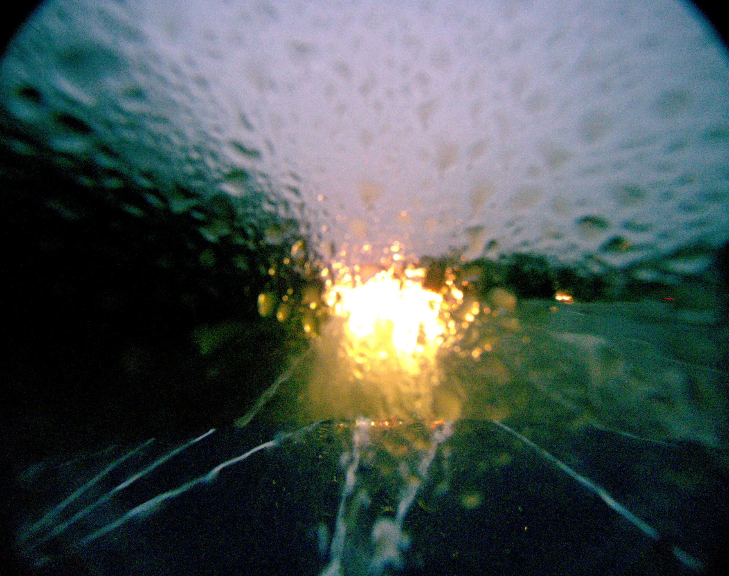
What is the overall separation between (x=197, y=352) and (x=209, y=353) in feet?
2.43

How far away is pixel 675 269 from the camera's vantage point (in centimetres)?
4537

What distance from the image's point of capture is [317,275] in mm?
40282

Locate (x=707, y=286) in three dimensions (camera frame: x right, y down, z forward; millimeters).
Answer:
(57889, -775, 43360)

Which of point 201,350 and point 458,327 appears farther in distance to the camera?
point 458,327

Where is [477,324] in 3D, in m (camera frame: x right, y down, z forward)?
(4.93, 1.47, 11.27)

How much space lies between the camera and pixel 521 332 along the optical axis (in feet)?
29.8

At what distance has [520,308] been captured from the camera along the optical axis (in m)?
2.54

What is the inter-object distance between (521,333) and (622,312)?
1202cm

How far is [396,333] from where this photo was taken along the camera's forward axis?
951 centimetres

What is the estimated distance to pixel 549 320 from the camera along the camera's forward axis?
2258 millimetres

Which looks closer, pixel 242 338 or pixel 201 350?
pixel 201 350

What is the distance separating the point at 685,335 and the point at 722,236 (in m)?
61.3

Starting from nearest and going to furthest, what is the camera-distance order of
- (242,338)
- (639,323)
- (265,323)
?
(242,338)
(639,323)
(265,323)

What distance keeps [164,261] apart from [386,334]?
7657 millimetres

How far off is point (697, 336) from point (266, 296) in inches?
689

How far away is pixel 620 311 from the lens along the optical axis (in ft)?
51.4

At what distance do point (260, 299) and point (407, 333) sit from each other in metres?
9.91

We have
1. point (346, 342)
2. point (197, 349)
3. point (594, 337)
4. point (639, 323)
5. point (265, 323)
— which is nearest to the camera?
point (346, 342)

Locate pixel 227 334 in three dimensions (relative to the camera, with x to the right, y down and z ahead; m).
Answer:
(-5.83, 1.83, 10.81)

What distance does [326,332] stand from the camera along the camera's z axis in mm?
9857

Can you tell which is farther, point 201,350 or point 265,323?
point 265,323

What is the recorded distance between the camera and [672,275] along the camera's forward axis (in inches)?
1777
